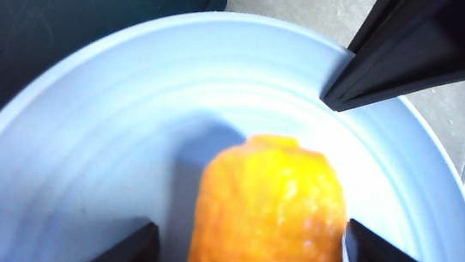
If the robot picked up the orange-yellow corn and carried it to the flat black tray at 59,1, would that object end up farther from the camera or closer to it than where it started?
Farther.
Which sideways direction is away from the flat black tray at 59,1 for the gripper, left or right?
Right.
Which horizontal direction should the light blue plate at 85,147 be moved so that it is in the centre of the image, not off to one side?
Right.
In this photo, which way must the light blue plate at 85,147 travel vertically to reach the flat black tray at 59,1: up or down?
Up.
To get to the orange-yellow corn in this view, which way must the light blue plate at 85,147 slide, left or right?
Right.
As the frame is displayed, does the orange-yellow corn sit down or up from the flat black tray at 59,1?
Down.
